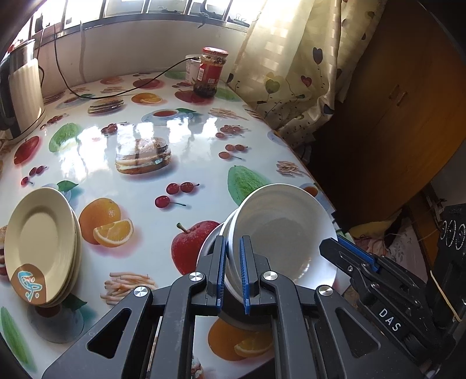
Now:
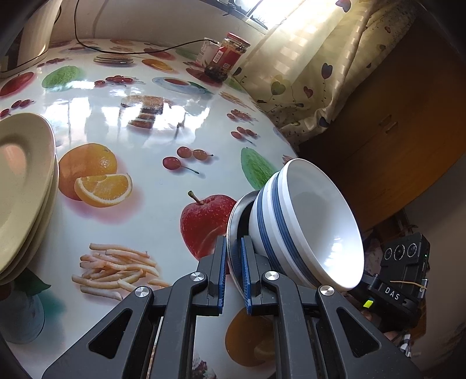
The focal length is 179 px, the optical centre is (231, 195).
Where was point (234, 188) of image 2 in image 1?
[220, 212]
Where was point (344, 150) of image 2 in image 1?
[359, 131]
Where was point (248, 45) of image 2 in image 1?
[226, 55]
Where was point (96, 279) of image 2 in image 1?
[116, 295]
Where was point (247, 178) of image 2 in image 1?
[233, 198]
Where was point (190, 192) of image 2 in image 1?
[178, 224]
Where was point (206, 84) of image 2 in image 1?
[195, 106]
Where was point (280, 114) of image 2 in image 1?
[282, 110]
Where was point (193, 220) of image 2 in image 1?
[181, 247]
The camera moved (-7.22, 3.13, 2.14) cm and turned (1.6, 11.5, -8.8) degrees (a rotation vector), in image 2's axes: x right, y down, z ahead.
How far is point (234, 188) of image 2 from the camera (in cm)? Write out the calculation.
In image 1: (220, 212)
Lens distortion: small
Without the rotation = (220, 212) rotated by (-1.6, -11.5, 8.8) degrees = (180, 213)
Shift in x = 180 − 234 = -54 px
Pixels from centre = 180 − 231 = -51 px
Depth = (focal length × move right − pixels from centre × move ahead) ÷ shift = (179 × (-7.22) − (-51) × 2.14) ÷ (-54) = (-1292.38 − (-109.14)) ÷ (-54) = -1183.24 ÷ (-54) = 21.9 cm
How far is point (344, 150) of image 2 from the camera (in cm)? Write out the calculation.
In image 1: (359, 131)
Lens distortion: too large to triangulate
Depth by eye ≈ 83.0 cm
